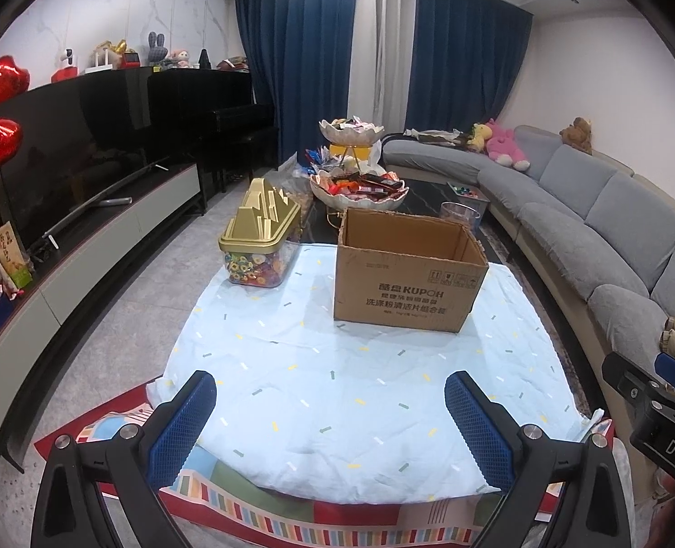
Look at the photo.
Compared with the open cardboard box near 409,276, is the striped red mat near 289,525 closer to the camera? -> Yes
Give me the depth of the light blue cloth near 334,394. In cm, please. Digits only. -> 36.4
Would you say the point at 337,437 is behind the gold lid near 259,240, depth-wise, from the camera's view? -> No
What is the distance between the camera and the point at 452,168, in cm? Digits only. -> 190.1
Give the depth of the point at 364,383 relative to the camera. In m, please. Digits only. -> 0.381
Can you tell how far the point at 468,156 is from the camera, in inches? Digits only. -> 76.7
